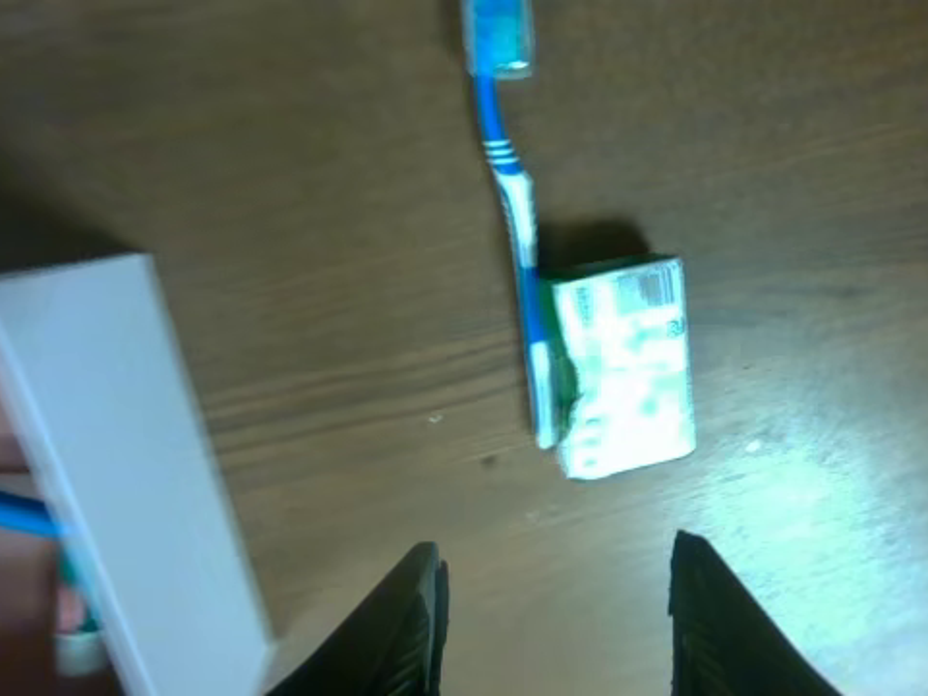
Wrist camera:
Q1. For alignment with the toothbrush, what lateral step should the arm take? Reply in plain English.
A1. 1.9 centimeters left to line up with the toothbrush.

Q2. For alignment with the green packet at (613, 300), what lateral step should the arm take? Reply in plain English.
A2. 2.9 centimeters right to line up with the green packet.

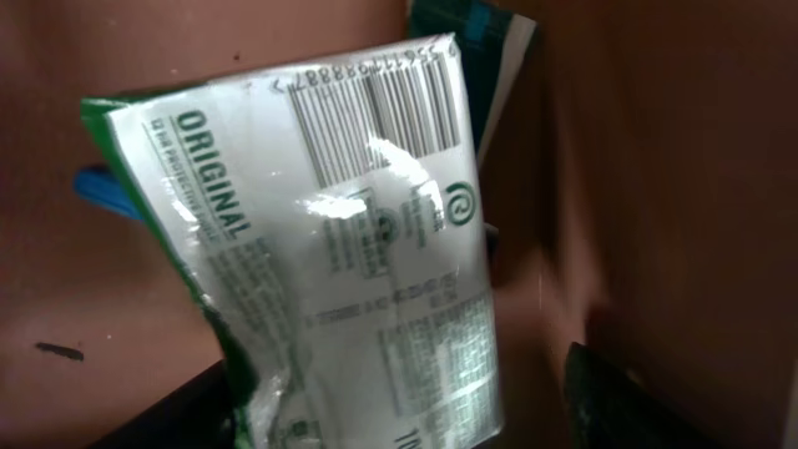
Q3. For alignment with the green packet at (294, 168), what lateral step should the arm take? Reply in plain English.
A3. 1.5 centimeters left to line up with the green packet at (294, 168).

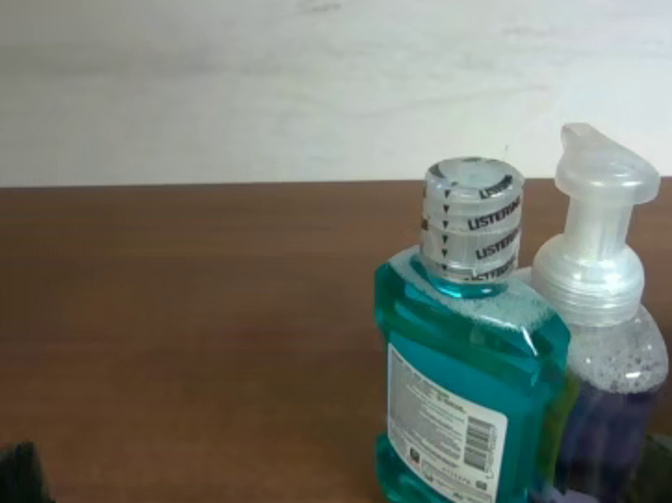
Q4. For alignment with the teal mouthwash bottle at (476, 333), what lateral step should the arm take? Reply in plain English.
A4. 4.4 centimeters right to line up with the teal mouthwash bottle at (476, 333).

